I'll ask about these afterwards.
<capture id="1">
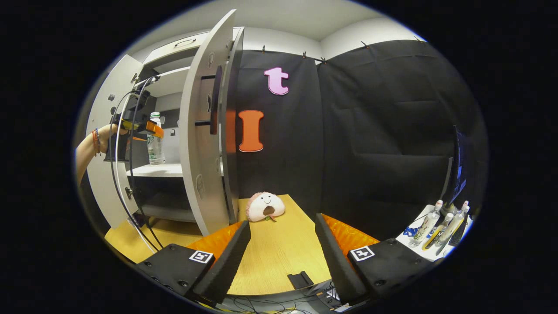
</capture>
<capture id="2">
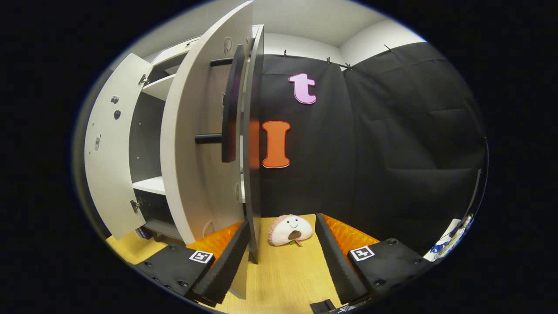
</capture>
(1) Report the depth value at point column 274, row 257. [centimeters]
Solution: 48.0 cm.
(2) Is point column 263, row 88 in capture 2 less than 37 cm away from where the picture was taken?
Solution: Nope.
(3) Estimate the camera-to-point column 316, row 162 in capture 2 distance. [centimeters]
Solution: 86.8 cm.
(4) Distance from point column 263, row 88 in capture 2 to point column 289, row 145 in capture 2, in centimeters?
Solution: 45.6 cm.
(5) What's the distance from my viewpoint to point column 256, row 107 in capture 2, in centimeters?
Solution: 46.4 cm.
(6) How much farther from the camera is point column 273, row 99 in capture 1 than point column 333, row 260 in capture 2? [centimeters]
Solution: 84.3 cm.
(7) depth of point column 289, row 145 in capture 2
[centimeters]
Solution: 82.6 cm.
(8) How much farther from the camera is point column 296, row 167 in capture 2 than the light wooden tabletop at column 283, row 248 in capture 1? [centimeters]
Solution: 35.9 cm.
